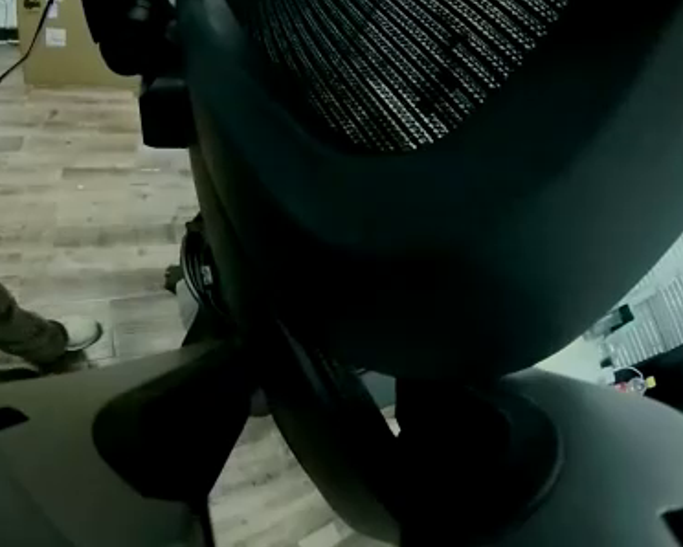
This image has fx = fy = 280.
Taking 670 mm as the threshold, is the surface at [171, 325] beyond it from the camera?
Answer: yes
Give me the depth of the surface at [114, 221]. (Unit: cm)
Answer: 89.9 cm
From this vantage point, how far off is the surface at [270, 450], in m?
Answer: 0.952 m
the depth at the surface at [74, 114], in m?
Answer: 0.876 m
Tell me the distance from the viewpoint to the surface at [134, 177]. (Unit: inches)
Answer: 39.3 in
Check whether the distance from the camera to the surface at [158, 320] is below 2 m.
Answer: yes
